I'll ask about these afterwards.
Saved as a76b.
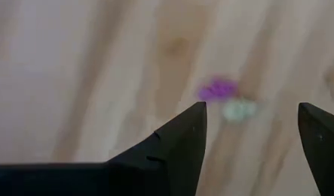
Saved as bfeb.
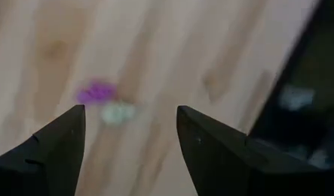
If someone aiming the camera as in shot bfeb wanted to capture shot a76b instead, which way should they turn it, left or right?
Left
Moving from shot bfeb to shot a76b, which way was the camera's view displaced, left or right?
Left
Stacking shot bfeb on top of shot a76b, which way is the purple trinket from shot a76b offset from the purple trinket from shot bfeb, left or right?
Right
